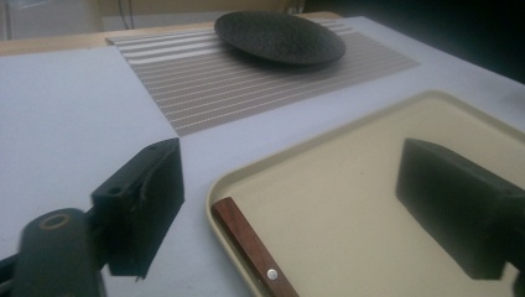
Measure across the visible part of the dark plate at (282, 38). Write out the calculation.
True size ≈ 20.5 cm
Edge pixels: (215, 21), (343, 53)
Size in pixels = √((343 - 215)² + (53 - 21)²) = 132 px
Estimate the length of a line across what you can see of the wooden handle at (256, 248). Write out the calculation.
True size ≈ 1.4 cm
Edge pixels: (244, 257), (263, 244)
Size in pixels = √((263 - 244)² + (257 - 244)²) = 23 px
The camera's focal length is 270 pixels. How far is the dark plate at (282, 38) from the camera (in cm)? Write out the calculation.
Depth = focal length × true size / size in pixels = 270 × 20.5 / 132 = 41.9 cm
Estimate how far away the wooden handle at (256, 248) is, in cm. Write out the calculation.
Depth = focal length × true size / size in pixels = 270 × 1.4 / 23 = 16.4 cm
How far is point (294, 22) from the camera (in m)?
0.487
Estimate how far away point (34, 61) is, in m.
0.311
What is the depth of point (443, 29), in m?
0.582
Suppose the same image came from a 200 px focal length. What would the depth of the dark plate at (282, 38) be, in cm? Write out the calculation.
Depth = focal length × true size / size in pixels = 200 × 20.5 / 132 = 31.1 cm
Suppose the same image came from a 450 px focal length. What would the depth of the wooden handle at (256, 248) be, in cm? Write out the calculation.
Depth = focal length × true size / size in pixels = 450 × 1.4 / 23 = 27.4 cm
